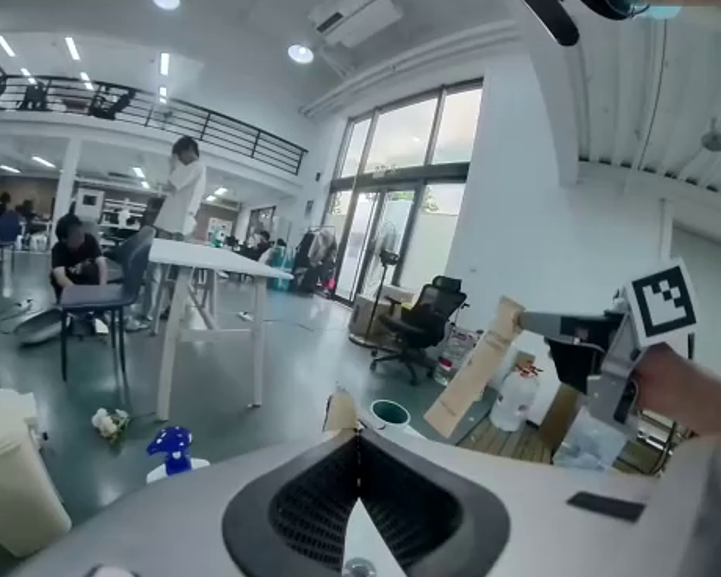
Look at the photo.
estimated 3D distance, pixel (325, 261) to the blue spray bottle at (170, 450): 4.6 m
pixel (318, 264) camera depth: 4.7 m
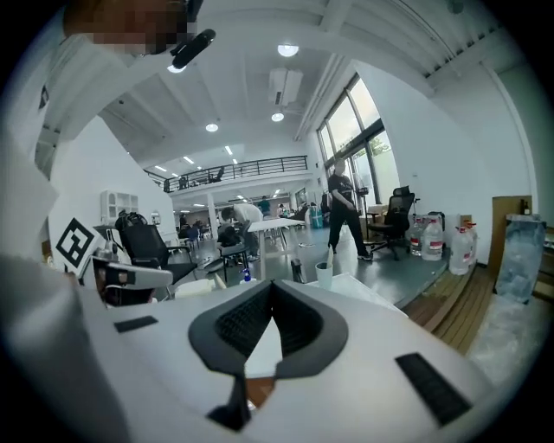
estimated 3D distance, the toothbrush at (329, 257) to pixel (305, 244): 2.6 m
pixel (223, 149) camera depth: 6.2 m
